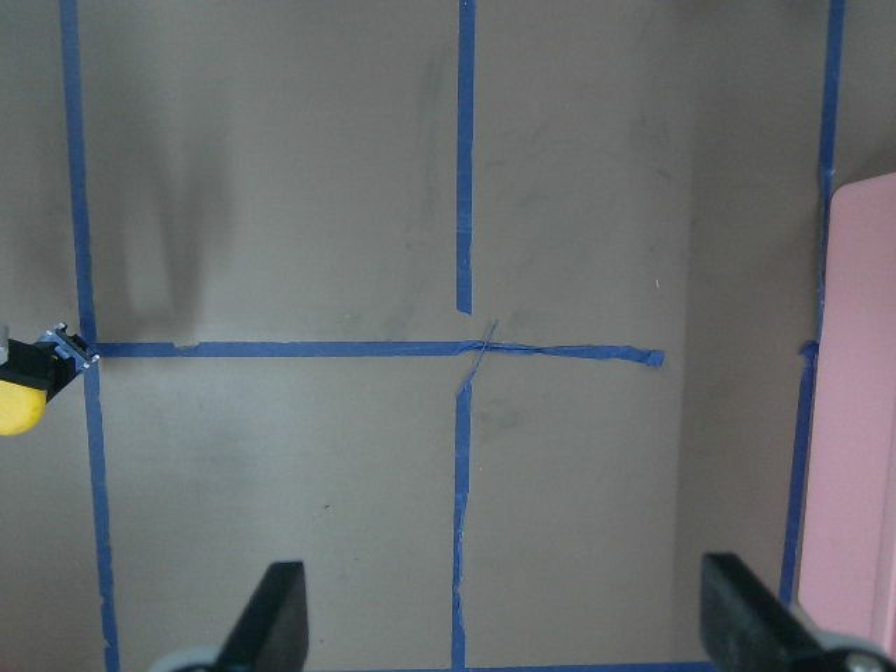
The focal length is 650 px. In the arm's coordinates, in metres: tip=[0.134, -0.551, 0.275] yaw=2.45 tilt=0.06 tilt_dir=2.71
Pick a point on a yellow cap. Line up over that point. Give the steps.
Yellow cap: at (23, 405)
Spot straight below the gripper: (448, 389)
Error right in the picture ≈ -0.228 m
Error up in the picture ≈ 0.011 m (measured in the arm's xy plane; from this camera angle, the point appears below the landing spot)
Picture right, in the arm's axes = (cos(yaw), sin(yaw)) = (cos(2.45), sin(2.45)) = (-0.770, 0.638)
Picture up, in the arm's axes = (-sin(yaw), cos(yaw)) = (-0.638, -0.770)
Move = error right * picture right + error up * picture up = -0.228 * (-0.770, 0.638) + 0.011 * (-0.638, -0.770) = (0.169, -0.154) m
New position = tip + move = (0.134, -0.551) + (0.169, -0.154) = (0.303, -0.705) m
Length of the move = sqrt(0.169^2 + (-0.154)^2) = 0.229 m
Lined up to begin with (within 0.02 m)? 0.229 >= 0.02, so no
